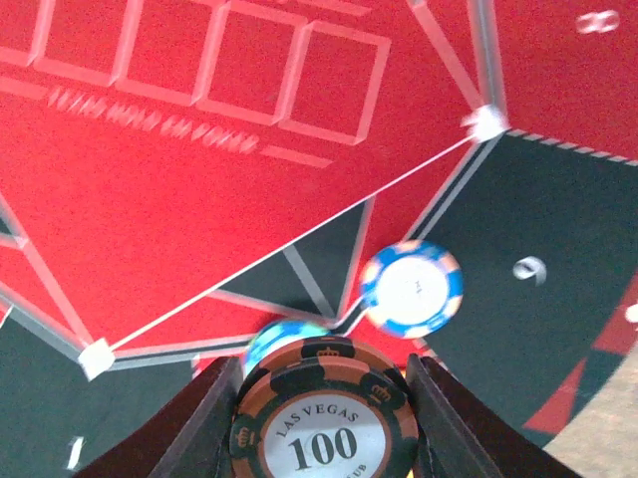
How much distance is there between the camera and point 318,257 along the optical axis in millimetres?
173

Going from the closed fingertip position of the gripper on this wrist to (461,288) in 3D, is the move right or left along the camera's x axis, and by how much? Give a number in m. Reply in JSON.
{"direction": "right", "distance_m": 0.059}

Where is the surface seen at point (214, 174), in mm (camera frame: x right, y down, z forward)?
(-45, -28, 172)

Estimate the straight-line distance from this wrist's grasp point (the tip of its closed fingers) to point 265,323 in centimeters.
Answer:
8.3

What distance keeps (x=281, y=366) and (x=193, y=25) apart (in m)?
0.157

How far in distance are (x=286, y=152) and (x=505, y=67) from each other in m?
0.103

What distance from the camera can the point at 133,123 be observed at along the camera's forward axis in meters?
0.171

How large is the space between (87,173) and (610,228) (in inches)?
9.22

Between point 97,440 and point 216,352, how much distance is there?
0.070 meters

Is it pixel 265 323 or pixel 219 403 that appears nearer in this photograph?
pixel 219 403

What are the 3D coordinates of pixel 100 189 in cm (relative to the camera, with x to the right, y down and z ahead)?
(-9.7, -2.2, 17.2)

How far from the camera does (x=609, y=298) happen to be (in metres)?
0.172

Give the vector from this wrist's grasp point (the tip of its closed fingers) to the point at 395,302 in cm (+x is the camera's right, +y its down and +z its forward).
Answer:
(3.1, -0.8, 6.9)

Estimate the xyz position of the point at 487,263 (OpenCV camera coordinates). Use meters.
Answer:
(0.076, 0.011, 0.172)

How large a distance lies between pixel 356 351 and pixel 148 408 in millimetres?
140

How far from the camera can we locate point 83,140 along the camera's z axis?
0.171 meters

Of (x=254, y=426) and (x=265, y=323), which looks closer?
(x=254, y=426)

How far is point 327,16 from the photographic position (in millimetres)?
168

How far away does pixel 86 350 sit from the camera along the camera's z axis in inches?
6.91

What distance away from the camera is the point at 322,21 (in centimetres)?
16.8

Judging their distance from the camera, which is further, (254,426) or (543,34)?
(543,34)

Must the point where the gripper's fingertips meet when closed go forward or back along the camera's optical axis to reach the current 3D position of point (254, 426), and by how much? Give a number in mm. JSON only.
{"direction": "back", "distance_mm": 28}

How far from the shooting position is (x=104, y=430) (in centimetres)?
17.7

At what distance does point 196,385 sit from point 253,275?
101 millimetres

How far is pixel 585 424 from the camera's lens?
0.576 ft
